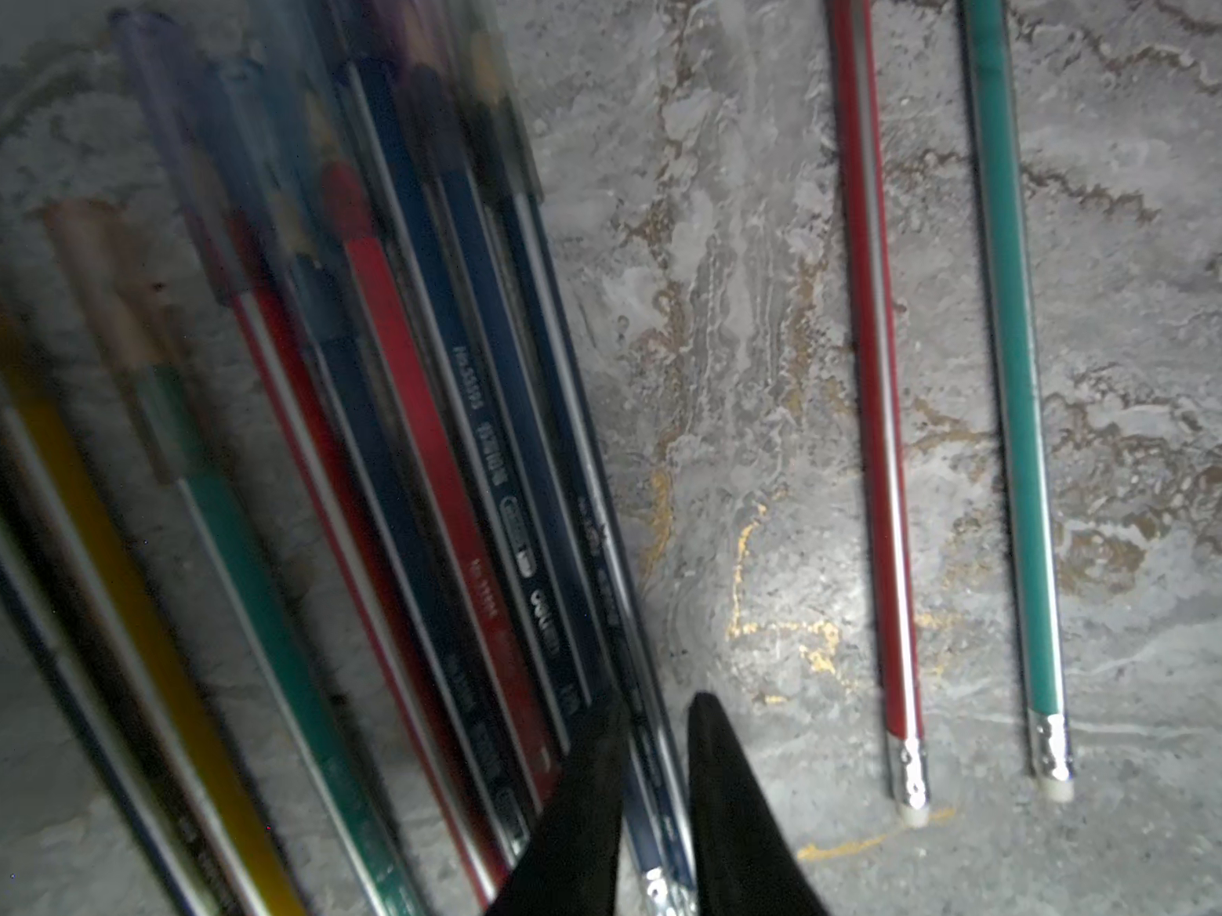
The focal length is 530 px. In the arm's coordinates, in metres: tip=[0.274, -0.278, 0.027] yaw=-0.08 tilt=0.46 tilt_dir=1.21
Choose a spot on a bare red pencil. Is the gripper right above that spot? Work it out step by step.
Bare red pencil: pixel (852, 18)
Where the gripper would land: (651, 690)
Gap right in the picture ≈ 0.043 m
Gap up in the picture ≈ 0.130 m
Picture right, in the arm's axes = (cos(yaw), sin(yaw)) = (cos(-0.08), sin(-0.08)) = (0.997, -0.080)
Picture up, in the arm's axes = (-sin(yaw), cos(yaw)) = (0.080, 0.997)
Move = gap right × picture right + gap up × picture up = 0.043 × (0.997, -0.080) + 0.130 × (0.080, 0.997) = (0.053, 0.126) m
Target = tip + move = (0.274, -0.278) + (0.053, 0.126) = (0.327, -0.152) m
Length of the move = √(0.053² + 0.126²) = 0.137 m
Lined up (within 0.02 m)? 0.137 ≥ 0.02, so no
